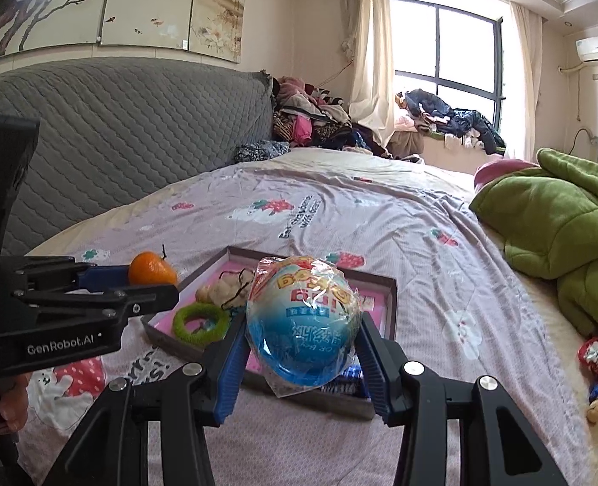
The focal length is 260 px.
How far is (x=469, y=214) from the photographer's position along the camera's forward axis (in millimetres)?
660

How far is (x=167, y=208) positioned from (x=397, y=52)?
134.44 inches

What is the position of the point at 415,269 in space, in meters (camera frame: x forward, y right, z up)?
(0.460, 0.220, -0.050)

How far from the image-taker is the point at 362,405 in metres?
0.204

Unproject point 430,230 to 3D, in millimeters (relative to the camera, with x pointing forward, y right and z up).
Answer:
(586, 323, 32)

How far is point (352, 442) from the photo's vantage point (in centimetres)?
18.8

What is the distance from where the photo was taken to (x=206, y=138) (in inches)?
46.02

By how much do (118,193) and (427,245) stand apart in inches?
37.87

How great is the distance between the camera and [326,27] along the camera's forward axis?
2.111m

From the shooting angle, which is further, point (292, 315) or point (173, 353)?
point (173, 353)

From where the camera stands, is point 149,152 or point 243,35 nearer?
point 149,152

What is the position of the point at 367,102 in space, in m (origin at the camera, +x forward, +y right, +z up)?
(2.183, 0.642, 1.348)

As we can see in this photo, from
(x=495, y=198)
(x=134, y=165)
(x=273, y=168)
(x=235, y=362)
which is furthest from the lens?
(x=273, y=168)

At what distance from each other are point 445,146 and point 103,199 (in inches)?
114.12

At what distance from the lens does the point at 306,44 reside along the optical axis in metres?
2.263

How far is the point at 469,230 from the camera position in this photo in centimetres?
56.1

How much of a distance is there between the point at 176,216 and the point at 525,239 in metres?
0.914

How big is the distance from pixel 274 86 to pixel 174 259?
1.836 m

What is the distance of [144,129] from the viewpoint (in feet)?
2.665

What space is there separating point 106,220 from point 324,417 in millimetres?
763

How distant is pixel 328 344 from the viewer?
3.58 inches

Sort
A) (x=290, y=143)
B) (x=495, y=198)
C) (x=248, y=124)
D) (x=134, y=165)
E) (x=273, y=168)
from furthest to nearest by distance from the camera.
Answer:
(x=290, y=143) > (x=248, y=124) > (x=273, y=168) > (x=134, y=165) > (x=495, y=198)

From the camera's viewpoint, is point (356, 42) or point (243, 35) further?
point (356, 42)
